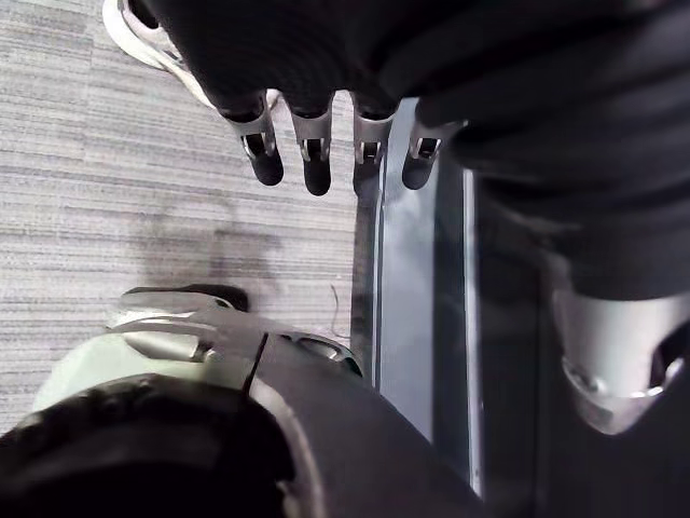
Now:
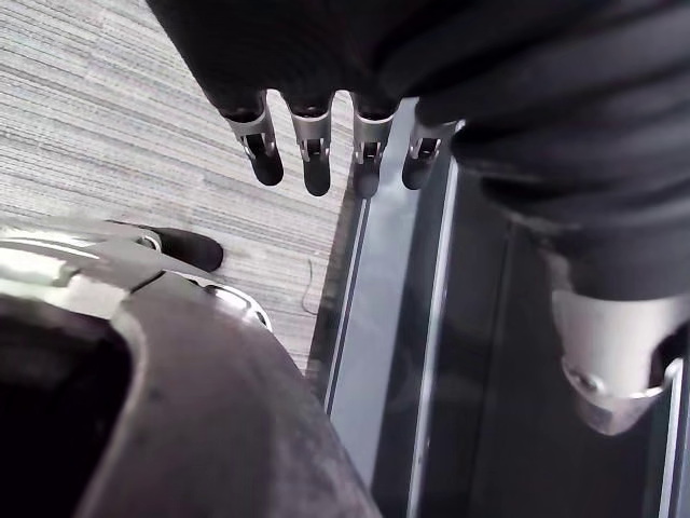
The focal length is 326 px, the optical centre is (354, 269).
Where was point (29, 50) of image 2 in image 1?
[26, 145]
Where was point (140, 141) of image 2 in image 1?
[149, 208]
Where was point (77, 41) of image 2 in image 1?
[68, 125]
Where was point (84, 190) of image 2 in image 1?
[107, 267]
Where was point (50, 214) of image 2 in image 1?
[82, 297]
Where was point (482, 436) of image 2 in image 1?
[542, 436]
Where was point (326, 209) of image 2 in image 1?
[340, 230]
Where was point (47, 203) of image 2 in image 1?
[78, 287]
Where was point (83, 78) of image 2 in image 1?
[82, 160]
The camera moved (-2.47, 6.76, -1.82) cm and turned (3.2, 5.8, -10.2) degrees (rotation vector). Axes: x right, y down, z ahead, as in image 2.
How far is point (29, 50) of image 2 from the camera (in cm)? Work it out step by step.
Same point in image 1: (26, 145)
Lens distortion: too large to triangulate
Depth by eye ~ 44.0 cm
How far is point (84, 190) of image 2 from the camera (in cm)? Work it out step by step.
Same point in image 1: (107, 267)
Lens distortion: small
Without the rotation = (107, 267) rotated by (-3.2, -5.8, 10.2) degrees = (55, 235)
Shift in y = 235 - 190 = 45 px
Pixels from centre = 235 - 269 = -34 px
Depth = (focal length * move down - pixels from centre * move ahead) / shift = (326 * 6.76 - (-34) * (-1.82)) / 45 = (2203.76 - 61.88) / 45 = 2141.88 / 45 = 47.6 cm
